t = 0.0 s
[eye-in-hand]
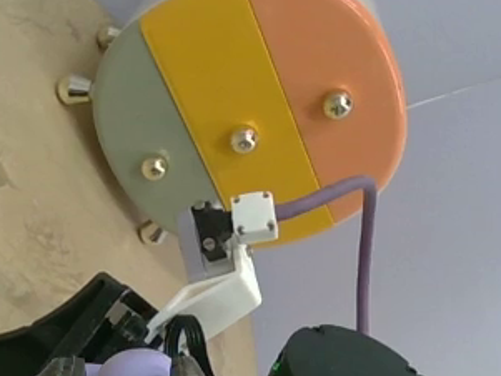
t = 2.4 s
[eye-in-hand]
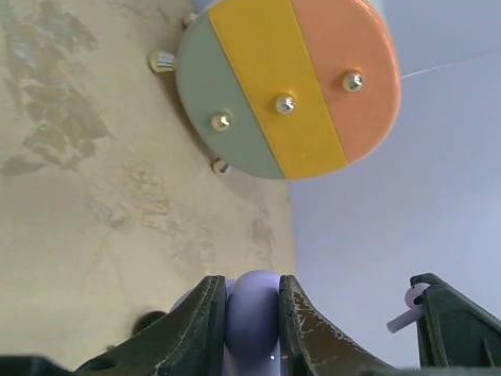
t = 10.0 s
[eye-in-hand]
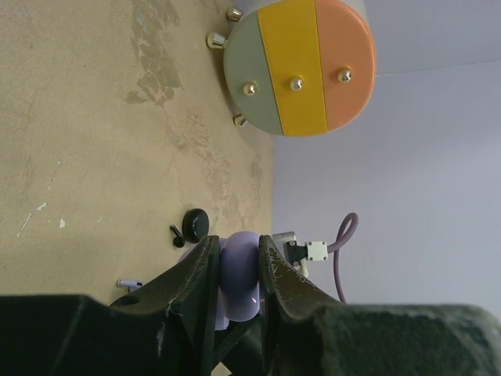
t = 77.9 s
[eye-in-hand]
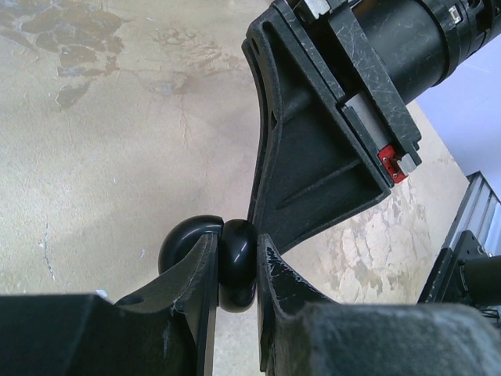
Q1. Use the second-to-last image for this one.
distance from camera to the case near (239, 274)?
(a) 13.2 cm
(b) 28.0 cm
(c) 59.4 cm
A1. a

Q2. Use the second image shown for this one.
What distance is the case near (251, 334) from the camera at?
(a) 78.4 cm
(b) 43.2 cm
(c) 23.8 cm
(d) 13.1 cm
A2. d

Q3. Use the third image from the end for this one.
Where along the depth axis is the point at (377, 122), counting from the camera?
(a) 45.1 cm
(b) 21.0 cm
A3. a

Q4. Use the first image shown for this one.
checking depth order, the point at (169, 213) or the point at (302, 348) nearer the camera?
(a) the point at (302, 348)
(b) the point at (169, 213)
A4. a

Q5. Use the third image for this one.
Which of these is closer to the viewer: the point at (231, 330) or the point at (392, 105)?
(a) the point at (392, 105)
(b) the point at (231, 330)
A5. b

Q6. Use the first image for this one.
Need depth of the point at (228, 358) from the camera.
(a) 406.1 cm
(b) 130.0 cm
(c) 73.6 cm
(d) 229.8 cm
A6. c

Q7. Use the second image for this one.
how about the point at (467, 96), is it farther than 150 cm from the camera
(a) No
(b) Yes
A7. a

